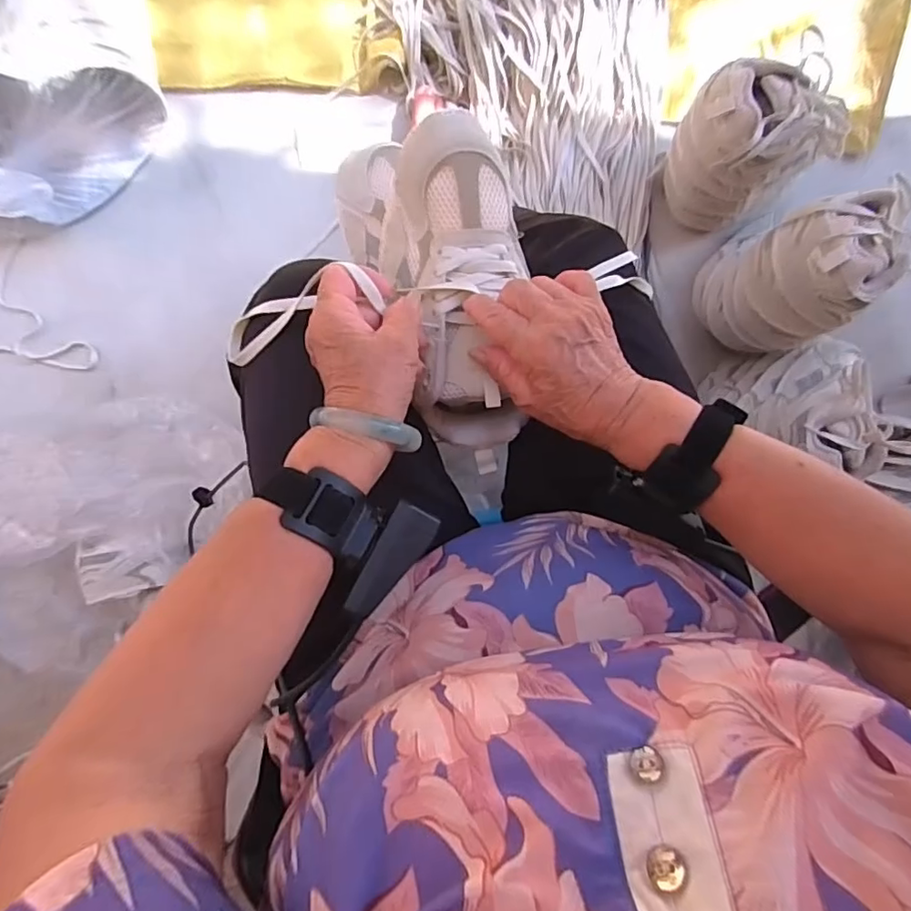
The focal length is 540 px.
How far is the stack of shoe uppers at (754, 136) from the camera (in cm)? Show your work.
Edges: (667, 211), (840, 100)
Physical size ≈ 26.3 cm
Apparent size = √((840 − 667)² + (211 − 100)²) = 206 px
Depth = focal length × physical size / apparent size = 540 × 26.3 / 206 = 68.9 cm
